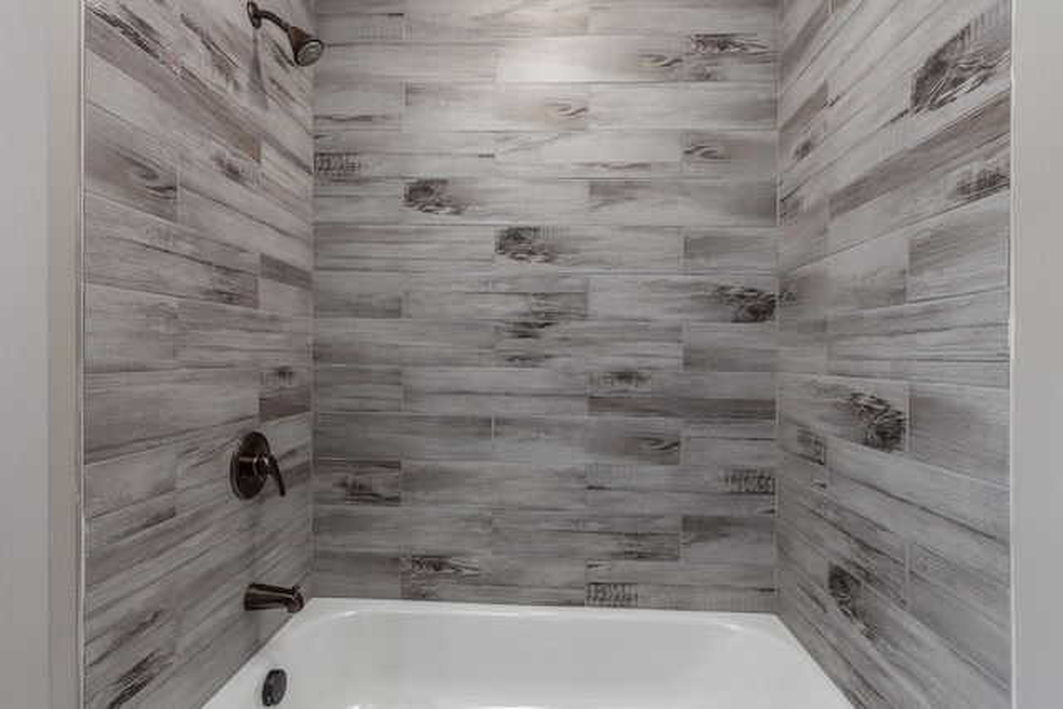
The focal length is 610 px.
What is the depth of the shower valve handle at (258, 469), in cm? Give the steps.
Edges: (253, 430), (252, 498)
Actual span ≈ 15.5 cm
Span in the image = √((253 - 252)² + (498 - 430)²) = 68 px
Distance = focal length × actual span / span in the image = 610 × 15.5 / 68 = 139.0 cm
